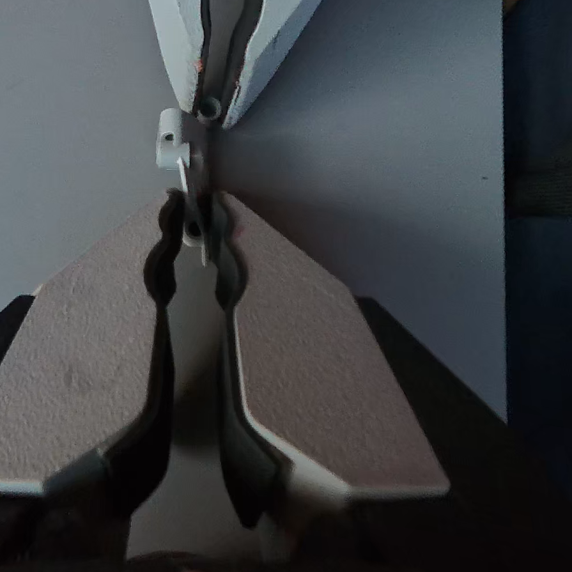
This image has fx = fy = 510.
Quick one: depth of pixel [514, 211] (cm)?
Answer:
20.1
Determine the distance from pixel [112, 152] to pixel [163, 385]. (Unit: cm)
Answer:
9.4
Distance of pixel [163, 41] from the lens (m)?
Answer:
0.137
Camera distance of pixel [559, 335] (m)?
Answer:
0.192
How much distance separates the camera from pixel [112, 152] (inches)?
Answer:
5.7
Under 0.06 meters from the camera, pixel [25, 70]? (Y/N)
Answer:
N
